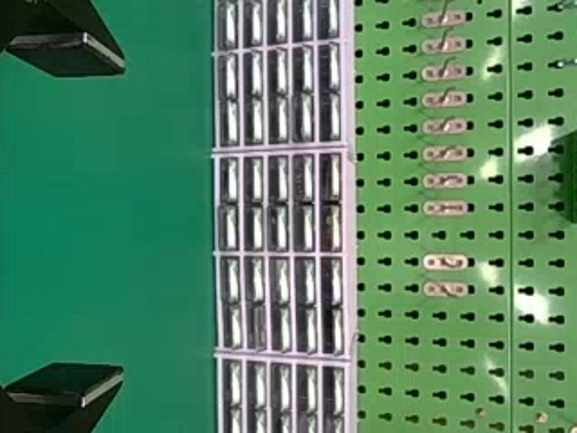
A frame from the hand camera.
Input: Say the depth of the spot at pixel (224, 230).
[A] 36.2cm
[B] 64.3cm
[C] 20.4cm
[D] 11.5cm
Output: B
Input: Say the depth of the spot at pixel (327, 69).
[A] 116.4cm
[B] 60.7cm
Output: B
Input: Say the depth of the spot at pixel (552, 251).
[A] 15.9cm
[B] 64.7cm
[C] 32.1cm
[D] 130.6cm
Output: B
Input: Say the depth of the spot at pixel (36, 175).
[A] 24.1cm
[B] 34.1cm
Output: B
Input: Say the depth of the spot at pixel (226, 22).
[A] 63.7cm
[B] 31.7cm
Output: A
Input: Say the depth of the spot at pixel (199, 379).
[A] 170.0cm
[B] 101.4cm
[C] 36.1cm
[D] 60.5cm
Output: D
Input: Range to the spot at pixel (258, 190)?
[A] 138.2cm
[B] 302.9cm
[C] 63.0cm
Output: C
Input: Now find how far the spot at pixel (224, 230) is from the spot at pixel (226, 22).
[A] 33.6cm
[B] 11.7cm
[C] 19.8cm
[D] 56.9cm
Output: A
